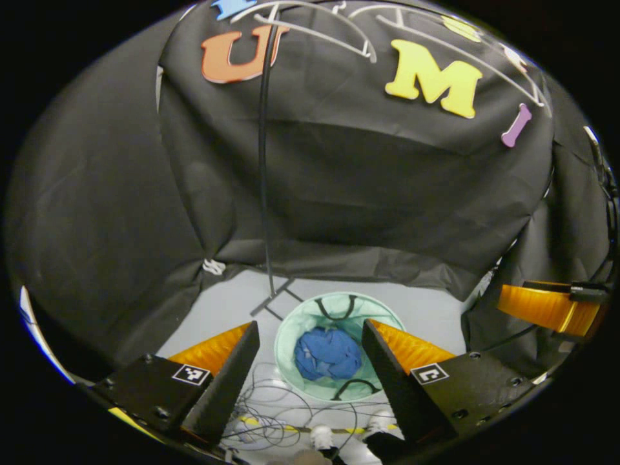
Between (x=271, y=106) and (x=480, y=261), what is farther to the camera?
(x=480, y=261)

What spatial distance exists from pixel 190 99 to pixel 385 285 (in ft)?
4.196

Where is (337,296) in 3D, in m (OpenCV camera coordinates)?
(0.067, 0.175, 0.476)

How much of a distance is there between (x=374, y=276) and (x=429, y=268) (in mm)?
307

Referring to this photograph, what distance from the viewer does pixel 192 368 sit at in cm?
7.1

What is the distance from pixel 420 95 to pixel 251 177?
0.673 m

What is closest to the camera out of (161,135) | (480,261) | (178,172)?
(161,135)

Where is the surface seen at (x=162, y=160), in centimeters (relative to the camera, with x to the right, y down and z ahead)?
(-53.9, -30.1, 56.7)

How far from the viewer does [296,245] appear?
102.2 cm

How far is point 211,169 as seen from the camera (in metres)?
0.715

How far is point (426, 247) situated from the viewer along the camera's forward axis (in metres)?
0.869

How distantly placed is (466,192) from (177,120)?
112.6 cm

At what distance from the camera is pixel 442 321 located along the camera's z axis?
79.7 cm

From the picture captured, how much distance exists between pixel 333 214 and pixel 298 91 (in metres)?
0.534

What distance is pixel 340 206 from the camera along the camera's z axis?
30.49 inches

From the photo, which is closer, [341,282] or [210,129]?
[210,129]

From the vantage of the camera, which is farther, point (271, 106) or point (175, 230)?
point (175, 230)

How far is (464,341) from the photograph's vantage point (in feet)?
2.222

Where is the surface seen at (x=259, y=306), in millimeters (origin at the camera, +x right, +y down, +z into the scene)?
(-246, 405, 918)

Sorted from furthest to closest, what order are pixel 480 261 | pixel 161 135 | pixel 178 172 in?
pixel 480 261 → pixel 178 172 → pixel 161 135

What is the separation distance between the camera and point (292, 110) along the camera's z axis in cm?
52.1

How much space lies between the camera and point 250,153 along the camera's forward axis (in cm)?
65.6

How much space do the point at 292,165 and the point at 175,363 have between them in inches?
27.19
